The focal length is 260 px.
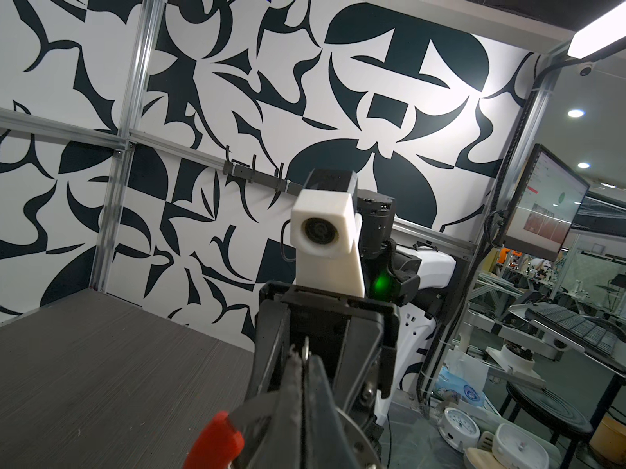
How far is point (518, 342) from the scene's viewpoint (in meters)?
0.698

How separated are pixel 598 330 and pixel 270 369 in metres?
0.814

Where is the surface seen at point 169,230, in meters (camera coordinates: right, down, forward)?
(-0.436, -0.014, 0.775)

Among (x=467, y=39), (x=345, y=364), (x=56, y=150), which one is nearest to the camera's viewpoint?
(x=345, y=364)

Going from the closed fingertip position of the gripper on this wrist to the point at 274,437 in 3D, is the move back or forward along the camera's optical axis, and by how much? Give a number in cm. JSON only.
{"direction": "back", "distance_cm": 3.1}

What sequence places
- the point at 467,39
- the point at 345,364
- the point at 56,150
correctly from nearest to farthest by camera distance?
the point at 345,364
the point at 56,150
the point at 467,39

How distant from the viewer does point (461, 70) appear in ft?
2.198

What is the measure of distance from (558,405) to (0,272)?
84.05 inches

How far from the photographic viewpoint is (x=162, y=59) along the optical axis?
0.704 metres

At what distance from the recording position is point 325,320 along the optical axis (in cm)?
17.8

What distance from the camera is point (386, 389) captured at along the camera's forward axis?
19.9 cm

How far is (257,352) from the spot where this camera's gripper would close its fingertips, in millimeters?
61

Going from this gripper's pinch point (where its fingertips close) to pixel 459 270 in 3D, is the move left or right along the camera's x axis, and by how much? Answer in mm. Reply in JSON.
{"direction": "right", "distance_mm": 259}

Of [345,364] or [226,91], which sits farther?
[226,91]

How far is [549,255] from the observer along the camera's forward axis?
70.9cm

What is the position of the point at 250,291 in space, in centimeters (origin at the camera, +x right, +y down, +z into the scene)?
(-18.7, 15.8, 78.6)

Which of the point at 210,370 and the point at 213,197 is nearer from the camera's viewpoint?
the point at 210,370

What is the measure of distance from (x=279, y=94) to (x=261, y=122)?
0.086 metres

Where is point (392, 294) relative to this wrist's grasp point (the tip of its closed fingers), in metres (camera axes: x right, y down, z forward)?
(0.089, 0.013, 0.192)

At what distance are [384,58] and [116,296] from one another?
40.33 inches

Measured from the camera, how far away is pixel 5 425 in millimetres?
393

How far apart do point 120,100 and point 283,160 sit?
0.472 m

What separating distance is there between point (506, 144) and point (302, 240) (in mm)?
761

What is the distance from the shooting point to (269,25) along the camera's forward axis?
676 millimetres

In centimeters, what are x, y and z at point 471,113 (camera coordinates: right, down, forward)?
(40.5, -29.2, 68.3)

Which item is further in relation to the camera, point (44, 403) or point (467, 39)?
point (467, 39)

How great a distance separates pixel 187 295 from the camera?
0.800 meters
